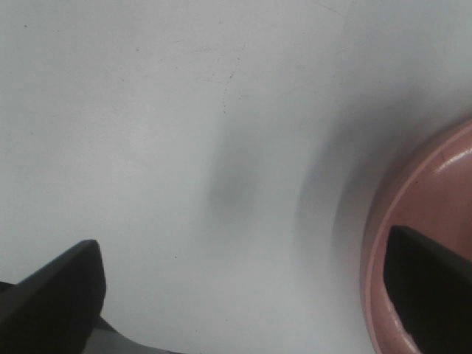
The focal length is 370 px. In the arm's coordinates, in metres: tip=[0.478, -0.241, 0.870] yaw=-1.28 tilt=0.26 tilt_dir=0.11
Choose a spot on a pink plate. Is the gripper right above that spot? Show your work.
Pink plate: at (414, 206)
Spot straight below the gripper: (223, 193)
Error right in the picture ≈ 0.123 m
Error up in the picture ≈ -0.008 m
Picture right, in the arm's axes = (cos(yaw), sin(yaw)) = (cos(-1.28), sin(-1.28)) = (0.287, -0.958)
Picture up, in the arm's axes = (-sin(yaw), cos(yaw)) = (0.958, 0.287)
Move = error right × picture right + error up × picture up = 0.123 × (0.287, -0.958) + (-0.008) × (0.958, 0.287) = (0.028, -0.120) m
Goal = tip + move = (0.478, -0.241) + (0.028, -0.120) = (0.506, -0.361) m
Length of the move = √(0.028² + (-0.120)²) = 0.123 m
Lined up (within 0.02 m)? 0.123 ≥ 0.02, so no
